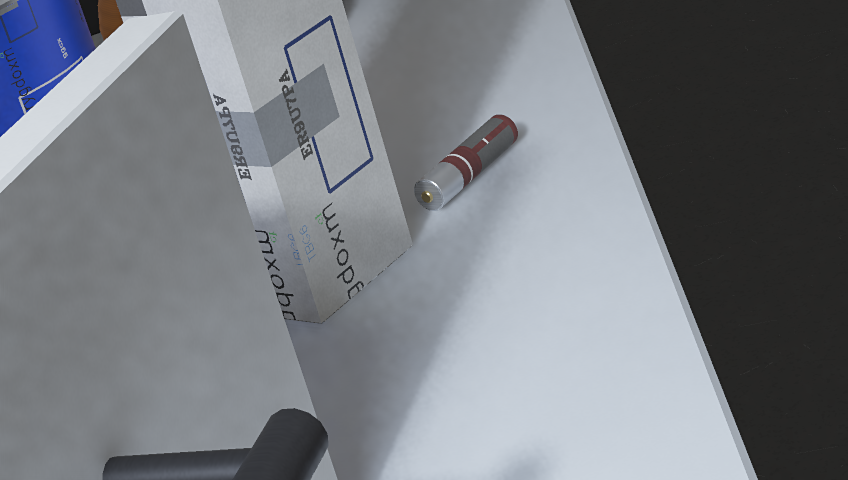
The battery at pixel (465,162) lies at roughly 21 inches from the camera.
The distance between the lens and the spot at (542,75) is 24 inches.
The camera sees the spot at (259,252) at a depth of 14 inches.
The camera sees the spot at (733,104) at a depth of 103 inches.
